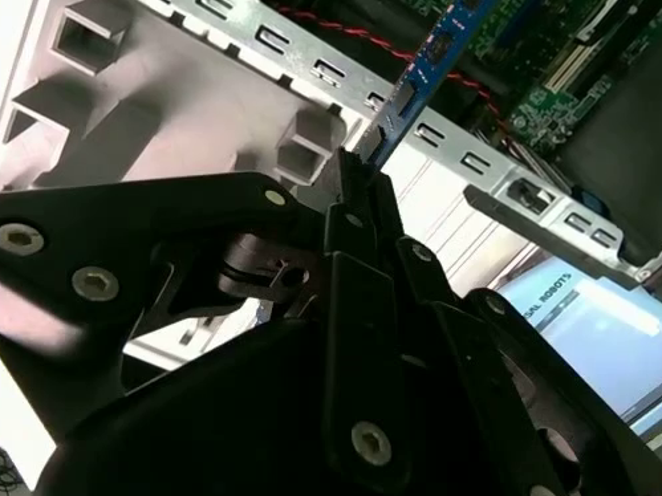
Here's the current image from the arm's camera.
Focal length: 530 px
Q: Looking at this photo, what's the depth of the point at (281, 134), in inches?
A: Close to 14.4 in.
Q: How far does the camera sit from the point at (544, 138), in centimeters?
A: It's 36.2 cm away.
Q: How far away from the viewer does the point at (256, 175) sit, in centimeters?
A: Maybe 11.9 cm.
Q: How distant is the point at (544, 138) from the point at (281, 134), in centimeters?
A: Just about 18.2 cm.
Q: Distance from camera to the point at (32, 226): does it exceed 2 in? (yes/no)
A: Yes
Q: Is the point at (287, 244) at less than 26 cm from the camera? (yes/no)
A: Yes
